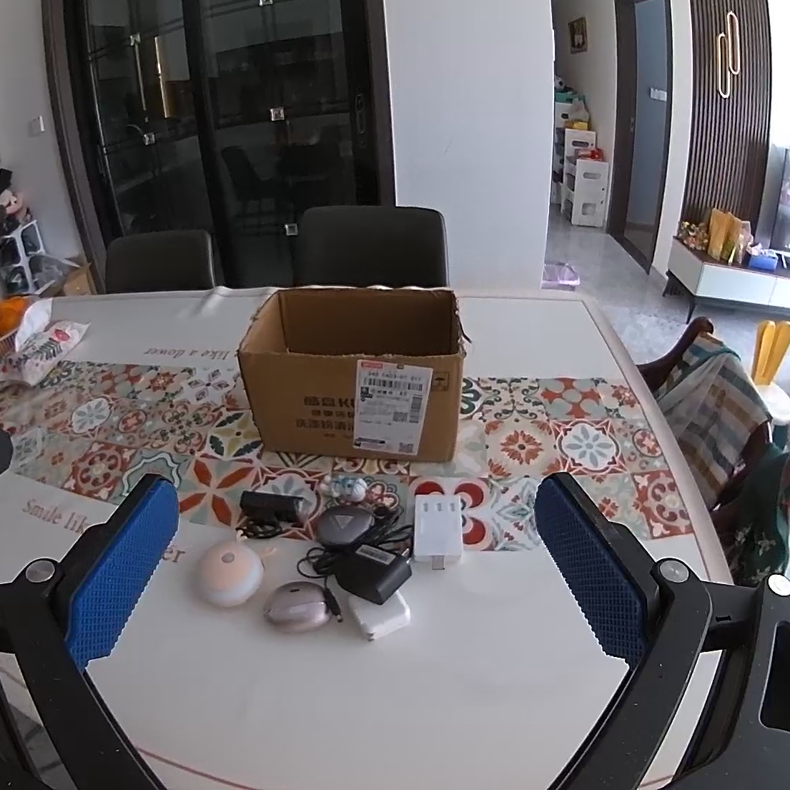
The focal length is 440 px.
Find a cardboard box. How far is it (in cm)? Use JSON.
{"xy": [411, 320], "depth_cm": 55.4}
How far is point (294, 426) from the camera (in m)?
0.50
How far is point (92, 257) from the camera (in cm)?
196.2
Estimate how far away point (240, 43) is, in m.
1.43
